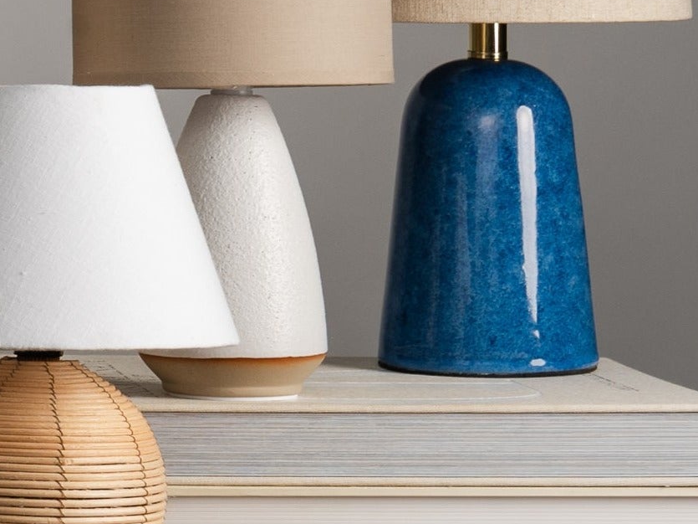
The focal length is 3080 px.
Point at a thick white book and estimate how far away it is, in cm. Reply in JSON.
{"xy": [434, 429], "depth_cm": 119.3}
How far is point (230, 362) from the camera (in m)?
1.206
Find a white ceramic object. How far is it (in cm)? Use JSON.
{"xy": [251, 252], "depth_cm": 121.2}
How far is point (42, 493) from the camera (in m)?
1.103
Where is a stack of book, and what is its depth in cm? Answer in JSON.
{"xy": [461, 481], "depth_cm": 118.7}
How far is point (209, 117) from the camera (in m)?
1.223
